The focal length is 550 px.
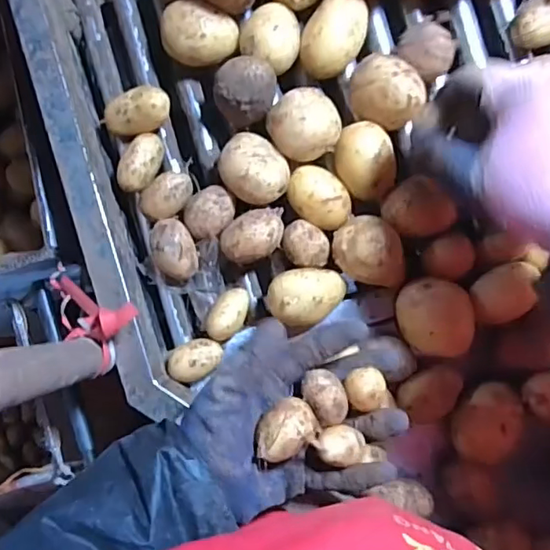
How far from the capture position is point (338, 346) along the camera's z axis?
363mm

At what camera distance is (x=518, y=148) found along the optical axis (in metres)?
0.313

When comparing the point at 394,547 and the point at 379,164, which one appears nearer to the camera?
the point at 394,547

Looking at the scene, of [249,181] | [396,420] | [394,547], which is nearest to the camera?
[394,547]

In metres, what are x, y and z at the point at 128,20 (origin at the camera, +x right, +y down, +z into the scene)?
(-0.125, -0.212, 0.460)

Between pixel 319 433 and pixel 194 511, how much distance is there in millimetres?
98

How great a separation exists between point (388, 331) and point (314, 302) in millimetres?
71

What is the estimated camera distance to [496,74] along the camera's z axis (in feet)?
1.073

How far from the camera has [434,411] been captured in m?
0.426

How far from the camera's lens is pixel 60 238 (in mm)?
451

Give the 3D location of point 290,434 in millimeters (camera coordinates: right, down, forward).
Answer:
(7, 98, 339)

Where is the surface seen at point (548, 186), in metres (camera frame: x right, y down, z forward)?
(0.132, -0.042, 0.305)

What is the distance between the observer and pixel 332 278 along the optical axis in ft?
1.387

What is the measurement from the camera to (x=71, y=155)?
0.400 meters

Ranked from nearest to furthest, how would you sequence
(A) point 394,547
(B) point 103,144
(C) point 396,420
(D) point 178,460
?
1. (A) point 394,547
2. (D) point 178,460
3. (C) point 396,420
4. (B) point 103,144

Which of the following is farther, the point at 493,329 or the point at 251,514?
the point at 493,329

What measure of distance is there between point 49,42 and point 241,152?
0.167 metres

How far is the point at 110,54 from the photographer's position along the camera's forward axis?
1.508 feet

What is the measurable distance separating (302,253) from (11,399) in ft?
0.804

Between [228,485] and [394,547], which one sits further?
[228,485]

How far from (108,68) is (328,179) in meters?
0.208

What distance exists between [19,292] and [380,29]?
39.6cm

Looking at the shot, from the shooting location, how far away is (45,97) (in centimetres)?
40.5
